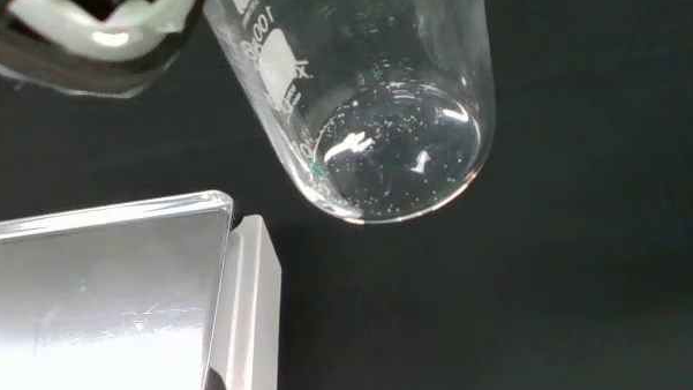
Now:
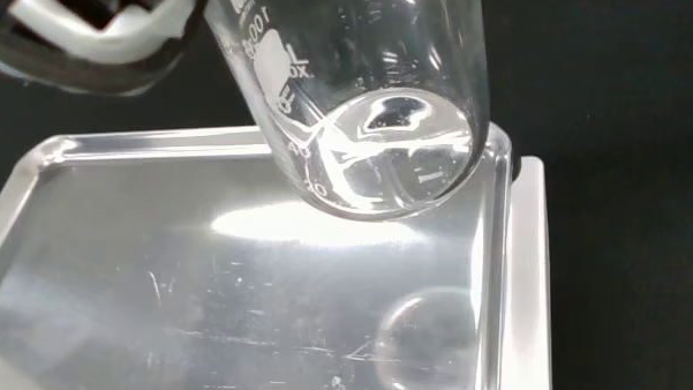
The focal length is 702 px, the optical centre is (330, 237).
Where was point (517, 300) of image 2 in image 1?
[239, 282]
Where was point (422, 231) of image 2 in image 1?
[185, 251]
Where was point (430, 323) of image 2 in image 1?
[187, 292]
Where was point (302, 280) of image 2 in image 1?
[116, 284]
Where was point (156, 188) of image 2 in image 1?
[24, 252]
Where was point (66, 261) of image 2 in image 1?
out of view
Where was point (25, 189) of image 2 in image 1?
out of view
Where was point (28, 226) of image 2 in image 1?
out of view
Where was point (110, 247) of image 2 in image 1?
out of view
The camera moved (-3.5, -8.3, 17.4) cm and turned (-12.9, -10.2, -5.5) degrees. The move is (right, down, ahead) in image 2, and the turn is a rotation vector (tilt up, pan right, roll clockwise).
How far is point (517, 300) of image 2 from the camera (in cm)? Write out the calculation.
In image 1: (239, 282)
Lens distortion: small
Without the rotation = (239, 282) rotated by (12.9, 10.2, 5.5) degrees = (368, 120)
Disparity in y = 120 − 300 = -180 px
Pixels from centre = 120 − 237 = -117 px
Depth = (focal length × move down − pixels from centre × move ahead) / disparity = (702 × (-8.3) − (-117) × 17.4) / (-180) = (-5826.6 − (-2035.8)) / (-180) = -3790.8 / (-180) = 21.1 cm
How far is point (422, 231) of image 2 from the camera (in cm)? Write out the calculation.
In image 1: (185, 251)
Lens distortion: small
Without the rotation = (185, 251) rotated by (12.9, 10.2, 5.5) degrees = (317, 84)
Disparity in y = 84 − 231 = -147 px
Pixels from centre = 84 − 237 = -153 px
Depth = (focal length × move down − pixels from centre × move ahead) / disparity = (702 × (-8.3) − (-153) × 17.4) / (-147) = (-5826.6 − (-2662.2)) / (-147) = -3164.4 / (-147) = 21.5 cm
